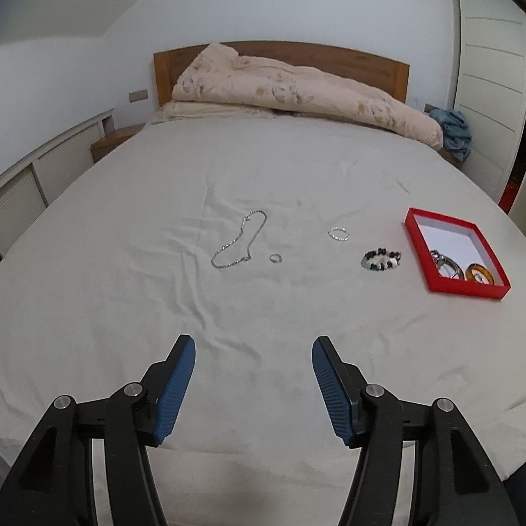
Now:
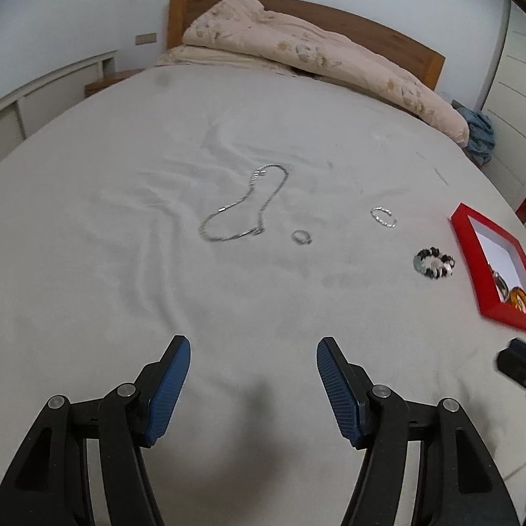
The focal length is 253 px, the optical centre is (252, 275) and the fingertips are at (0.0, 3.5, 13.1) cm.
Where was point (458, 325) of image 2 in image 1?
[403, 301]
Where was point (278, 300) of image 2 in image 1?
[261, 297]
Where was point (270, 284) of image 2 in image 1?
[256, 289]
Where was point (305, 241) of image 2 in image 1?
[278, 260]
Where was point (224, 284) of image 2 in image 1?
[228, 292]
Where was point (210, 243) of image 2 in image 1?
[218, 269]
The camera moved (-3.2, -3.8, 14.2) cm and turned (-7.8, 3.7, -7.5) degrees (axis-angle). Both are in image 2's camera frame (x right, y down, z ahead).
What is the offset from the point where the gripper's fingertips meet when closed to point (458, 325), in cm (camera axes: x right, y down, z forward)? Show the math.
Match in image 1: (403, 301)
Lens distortion: too large to triangulate
Depth ≈ 21.4 cm
Right of the camera ≈ 23.7 cm
Down from the camera ≈ 5.8 cm
From the fingertips = (right, down, depth) - fingertips = (23.7, 5.8, 21.4) - (0.0, 3.5, 13.1) = (23.7, 2.3, 8.3) cm
If I closed now, would that point be between the fingertips? no
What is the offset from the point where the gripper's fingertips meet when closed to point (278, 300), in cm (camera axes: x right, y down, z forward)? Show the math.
Match in image 1: (261, 297)
Lens distortion: small
With the camera's turn undone = (261, 297) rotated by (7.8, -3.7, 7.5) degrees = (244, 262)
Parallax in y = 262 - 300 = -38 px
Pixels from centre = 262 - 275 = -13 px
Depth = (focal length * move down - pixels from centre * move ahead) / parallax = (253 * (-3.8) - (-13) * 14.2) / (-38) = (-961.4 - (-184.6)) / (-38) = -776.8 / (-38) = 20.4 cm
Right of the camera = (x - centre x) * depth / focal length = (278 - 252) * 20.4 / 253 = 2.1 cm
Down from the camera = (y - centre y) * depth / focal length = (300 - 275) * 20.4 / 253 = 2.0 cm
From the fingertips = (right, down, depth) - fingertips = (2.1, 2.0, 20.4) - (0.0, 3.5, 13.1) = (2.1, -1.5, 7.3) cm
If I closed now, would that point be between the fingertips? no
